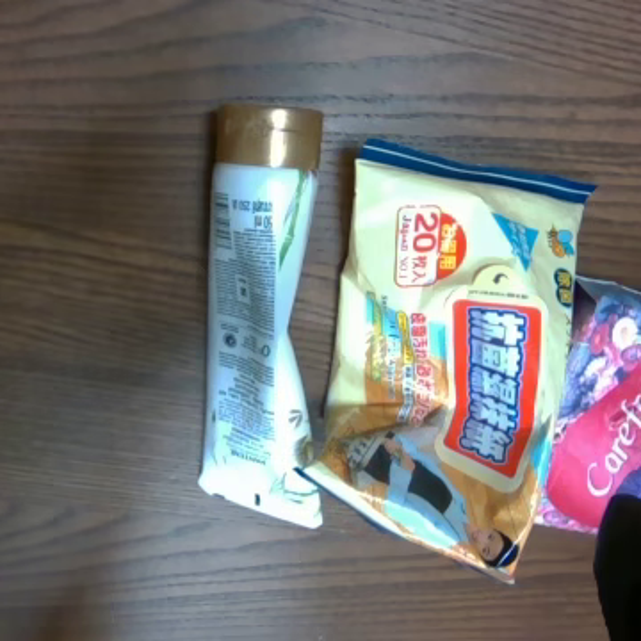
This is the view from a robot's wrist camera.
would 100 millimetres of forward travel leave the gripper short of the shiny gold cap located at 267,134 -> Yep
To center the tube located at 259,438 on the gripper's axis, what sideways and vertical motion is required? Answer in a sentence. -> Aligning the claw with the tube located at 259,438 in the gripper's frame takes 12 millimetres left and 107 millimetres down.
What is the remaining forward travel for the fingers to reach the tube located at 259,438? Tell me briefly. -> Close to 163 millimetres.
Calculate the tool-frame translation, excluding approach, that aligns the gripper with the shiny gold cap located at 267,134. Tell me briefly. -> About 6 millimetres left and 36 millimetres up.
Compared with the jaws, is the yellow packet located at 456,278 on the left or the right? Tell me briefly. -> Going by the photo, right.
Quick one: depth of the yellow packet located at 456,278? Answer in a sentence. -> The yellow packet located at 456,278 sits about 277 millimetres away.
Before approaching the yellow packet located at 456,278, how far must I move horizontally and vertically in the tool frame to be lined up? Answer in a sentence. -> To line the gripper up with the yellow packet located at 456,278 in its own frame, it should move 83 millimetres right and 31 millimetres down.
